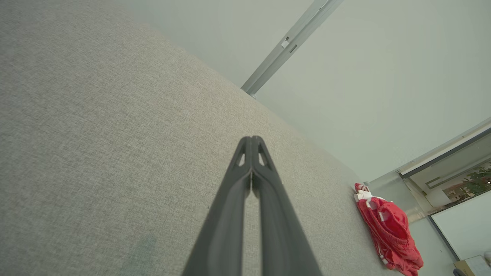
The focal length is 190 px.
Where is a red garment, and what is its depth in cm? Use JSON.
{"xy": [384, 217], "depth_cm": 39.4}
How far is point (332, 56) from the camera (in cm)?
70.5
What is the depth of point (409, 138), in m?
0.940
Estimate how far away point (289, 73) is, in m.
0.751
